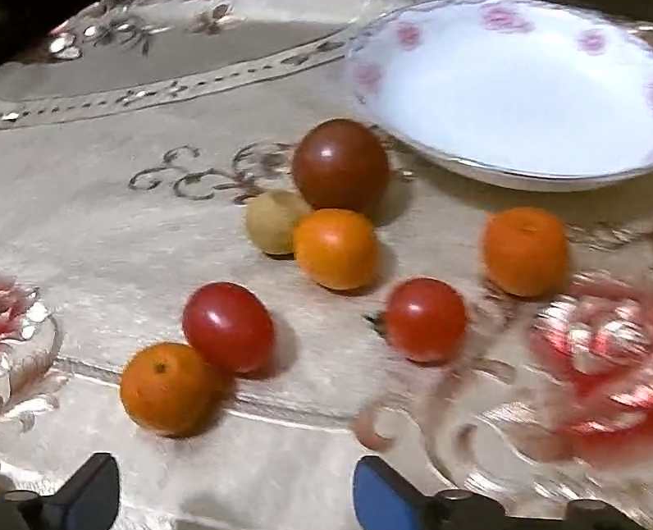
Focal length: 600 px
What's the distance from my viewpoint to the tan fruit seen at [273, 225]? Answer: ~9.3 inches
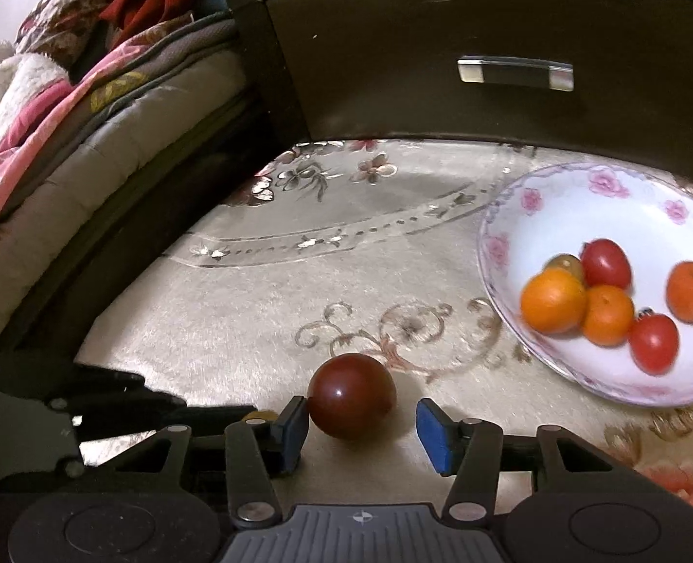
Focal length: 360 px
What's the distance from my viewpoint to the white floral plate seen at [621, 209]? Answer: ~7.5 inches
